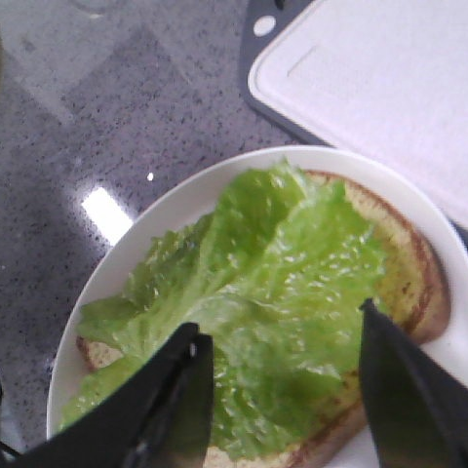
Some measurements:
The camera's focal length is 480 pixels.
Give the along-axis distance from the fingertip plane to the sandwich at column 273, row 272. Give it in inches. 2.5 in
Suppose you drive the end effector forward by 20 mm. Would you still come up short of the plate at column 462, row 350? yes
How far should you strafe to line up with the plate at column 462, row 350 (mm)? right by 60 mm
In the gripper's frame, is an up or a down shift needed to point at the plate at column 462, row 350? down
